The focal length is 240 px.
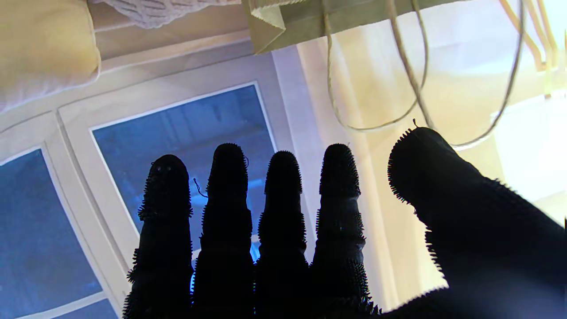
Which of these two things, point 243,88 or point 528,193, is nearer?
point 243,88

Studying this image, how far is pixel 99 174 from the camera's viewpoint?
1.028 feet

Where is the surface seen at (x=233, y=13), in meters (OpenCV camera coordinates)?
(-0.062, -0.200, 0.324)

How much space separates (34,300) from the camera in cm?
32.1

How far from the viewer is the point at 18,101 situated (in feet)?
0.984

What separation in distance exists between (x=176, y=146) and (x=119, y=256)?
0.555ft

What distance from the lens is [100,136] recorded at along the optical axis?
30.9 cm

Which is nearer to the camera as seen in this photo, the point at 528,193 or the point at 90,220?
the point at 90,220

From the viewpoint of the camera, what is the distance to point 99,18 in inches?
12.27

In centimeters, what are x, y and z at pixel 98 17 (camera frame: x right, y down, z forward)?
(-23.6, -18.8, 31.2)

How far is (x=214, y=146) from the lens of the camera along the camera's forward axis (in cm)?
32.6

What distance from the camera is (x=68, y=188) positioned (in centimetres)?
31.1

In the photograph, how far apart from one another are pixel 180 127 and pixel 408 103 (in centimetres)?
32.4

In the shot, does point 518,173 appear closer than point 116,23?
No

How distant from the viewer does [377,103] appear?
0.347 meters

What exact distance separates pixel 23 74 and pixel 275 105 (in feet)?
1.049

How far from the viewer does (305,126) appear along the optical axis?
1.094 feet

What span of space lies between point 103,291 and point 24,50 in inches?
12.95

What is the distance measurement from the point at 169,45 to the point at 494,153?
0.501 metres

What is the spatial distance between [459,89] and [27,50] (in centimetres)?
58.9

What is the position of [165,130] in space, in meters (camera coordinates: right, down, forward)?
(-0.151, -0.042, 0.320)
